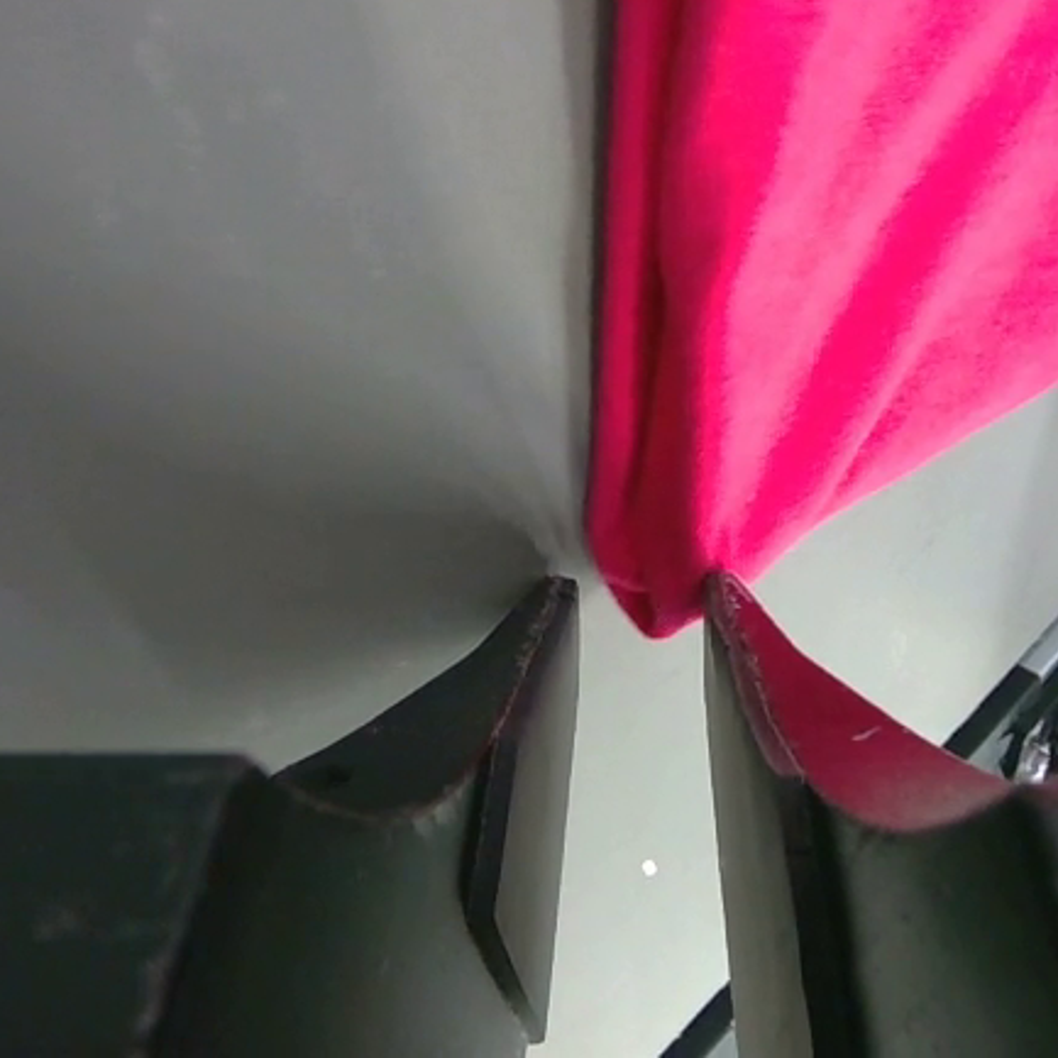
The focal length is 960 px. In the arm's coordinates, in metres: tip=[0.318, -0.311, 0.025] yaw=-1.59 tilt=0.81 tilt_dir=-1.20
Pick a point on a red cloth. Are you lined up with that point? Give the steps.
Red cloth: at (937, 128)
Going straight down, the gripper lands at: (635, 594)
Offset right in the image ≈ 0.060 m
Offset up in the image ≈ 0.061 m
Image right, in the arm's axes = (cos(yaw), sin(yaw)) = (cos(-1.59), sin(-1.59)) = (-0.019, -1.000)
Image up, in the arm's axes = (-sin(yaw), cos(yaw)) = (1.000, -0.019)
Move = offset right * image right + offset up * image up = 0.060 * (-0.019, -1.000) + 0.061 * (1.000, -0.019) = (0.060, -0.061) m
Goal = tip + move = (0.318, -0.311) + (0.060, -0.061) = (0.378, -0.372) m
Length of the move = sqrt(0.060^2 + (-0.061)^2) = 0.086 m
Lined up (within 0.02 m)? 0.086 >= 0.02, so no
